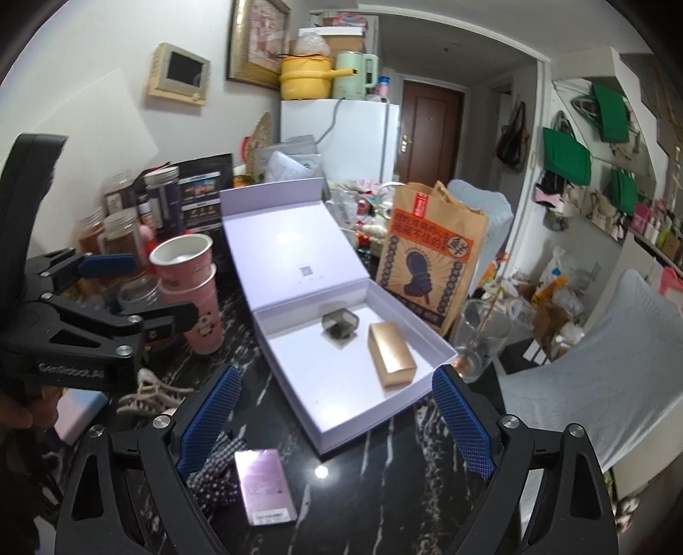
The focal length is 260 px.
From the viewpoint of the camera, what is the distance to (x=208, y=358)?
1.237ft

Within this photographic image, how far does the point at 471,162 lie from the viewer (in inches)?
112.70

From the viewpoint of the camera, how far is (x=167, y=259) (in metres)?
0.321

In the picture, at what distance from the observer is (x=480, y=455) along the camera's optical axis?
64 millimetres

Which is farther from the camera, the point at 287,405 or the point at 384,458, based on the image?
the point at 287,405

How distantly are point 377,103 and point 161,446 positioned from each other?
1190 millimetres

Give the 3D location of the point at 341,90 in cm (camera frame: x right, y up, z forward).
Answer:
(2.1, 86.7, 89.4)

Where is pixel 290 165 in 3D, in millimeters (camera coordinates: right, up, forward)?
(-122, 338, 638)

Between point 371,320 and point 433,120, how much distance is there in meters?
3.868

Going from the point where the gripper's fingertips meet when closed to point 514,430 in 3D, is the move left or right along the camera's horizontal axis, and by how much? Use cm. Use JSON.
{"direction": "right", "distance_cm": 5.8}

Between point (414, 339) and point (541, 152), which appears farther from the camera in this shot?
point (541, 152)

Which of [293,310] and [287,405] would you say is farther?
[293,310]

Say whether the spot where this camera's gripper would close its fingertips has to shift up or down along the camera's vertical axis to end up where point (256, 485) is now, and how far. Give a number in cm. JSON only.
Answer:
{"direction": "down", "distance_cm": 16.6}

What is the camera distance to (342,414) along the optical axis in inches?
12.51

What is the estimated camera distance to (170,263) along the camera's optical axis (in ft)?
0.901

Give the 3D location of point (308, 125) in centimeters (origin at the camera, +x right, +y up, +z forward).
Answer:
(-12.0, 71.0, 95.9)

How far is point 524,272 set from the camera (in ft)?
5.922

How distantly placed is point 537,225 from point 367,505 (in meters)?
2.170

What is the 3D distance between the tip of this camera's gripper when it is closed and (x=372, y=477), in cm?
21.9

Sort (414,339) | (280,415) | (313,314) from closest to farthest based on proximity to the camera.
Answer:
(280,415) → (414,339) → (313,314)

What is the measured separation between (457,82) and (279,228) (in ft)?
12.641

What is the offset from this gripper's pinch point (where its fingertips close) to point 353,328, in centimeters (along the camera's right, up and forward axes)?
(2.7, -2.5, 29.8)

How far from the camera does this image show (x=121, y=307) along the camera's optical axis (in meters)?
0.338

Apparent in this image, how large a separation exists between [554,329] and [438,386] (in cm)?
180.6

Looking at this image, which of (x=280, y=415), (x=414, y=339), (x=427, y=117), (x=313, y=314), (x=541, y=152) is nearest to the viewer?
(x=280, y=415)

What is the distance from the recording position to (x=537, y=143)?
1.228m

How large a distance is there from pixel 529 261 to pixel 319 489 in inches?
89.01
